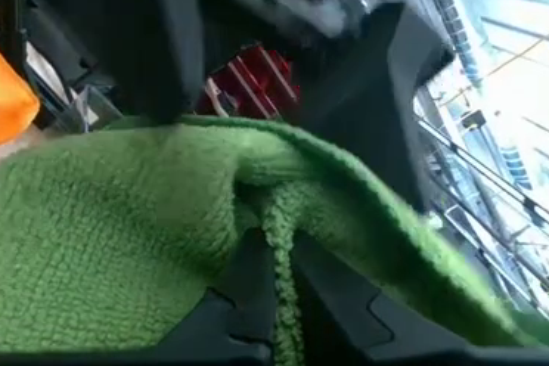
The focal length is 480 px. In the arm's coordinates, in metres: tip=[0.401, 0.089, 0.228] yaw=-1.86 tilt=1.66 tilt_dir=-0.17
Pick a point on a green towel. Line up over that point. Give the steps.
Green towel: pixel (264, 216)
Going straight down, the gripper lands at: (279, 245)
Offset right in the image: about -0.009 m
Offset up in the image: about -0.005 m (measured in the arm's xy plane; from this camera angle, the point appears above the landing spot)
Image right, in the arm's axes = (cos(yaw), sin(yaw)) = (cos(-1.86), sin(-1.86)) = (-0.285, -0.958)
Image up, in the arm's axes = (-sin(yaw), cos(yaw)) = (0.958, -0.285)
Move = offset right * image right + offset up * image up = -0.009 * (-0.285, -0.958) + (-0.005) * (0.958, -0.285) = (-0.002, 0.010) m
Goal = tip + move = (0.401, 0.089) + (-0.002, 0.010) = (0.399, 0.099) m
Length of the move = sqrt((-0.002)^2 + 0.010^2) = 0.010 m
Lined up to begin with (within 0.02 m)? 0.010 < 0.02, so yes
